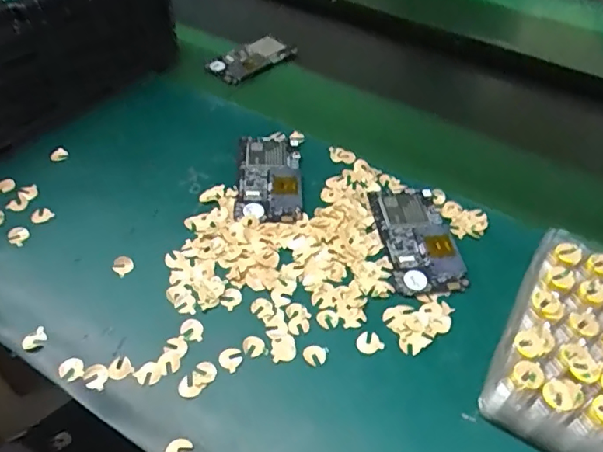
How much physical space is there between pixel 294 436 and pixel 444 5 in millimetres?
735

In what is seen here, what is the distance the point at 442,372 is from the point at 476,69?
1.665ft

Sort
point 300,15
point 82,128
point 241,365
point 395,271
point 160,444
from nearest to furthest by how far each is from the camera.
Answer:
1. point 160,444
2. point 241,365
3. point 395,271
4. point 82,128
5. point 300,15

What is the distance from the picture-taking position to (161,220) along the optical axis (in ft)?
1.58

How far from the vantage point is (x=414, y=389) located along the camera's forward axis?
1.285ft

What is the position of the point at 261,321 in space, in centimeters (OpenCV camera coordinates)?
(-3.2, 7.7, 41.9)

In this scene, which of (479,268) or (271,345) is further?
(479,268)

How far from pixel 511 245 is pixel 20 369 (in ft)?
3.38

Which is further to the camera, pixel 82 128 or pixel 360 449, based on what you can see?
pixel 82 128

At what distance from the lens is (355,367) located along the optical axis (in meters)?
0.40

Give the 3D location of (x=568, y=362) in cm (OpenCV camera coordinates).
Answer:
(18.3, 9.4, 35.7)

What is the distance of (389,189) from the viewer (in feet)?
1.67

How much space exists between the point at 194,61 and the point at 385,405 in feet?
1.42

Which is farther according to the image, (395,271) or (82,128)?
(82,128)

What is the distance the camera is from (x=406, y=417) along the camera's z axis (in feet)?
1.25

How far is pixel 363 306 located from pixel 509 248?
5.79 inches

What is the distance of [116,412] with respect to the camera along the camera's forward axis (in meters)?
0.37

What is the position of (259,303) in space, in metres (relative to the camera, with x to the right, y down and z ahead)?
(-0.034, 0.064, 0.427)

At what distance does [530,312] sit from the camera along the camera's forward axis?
15.13 inches

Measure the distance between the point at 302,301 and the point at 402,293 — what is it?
0.08m

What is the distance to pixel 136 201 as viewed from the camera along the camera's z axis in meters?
0.51

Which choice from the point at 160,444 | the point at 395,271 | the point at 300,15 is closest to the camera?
the point at 160,444

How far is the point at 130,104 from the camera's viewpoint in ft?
1.87
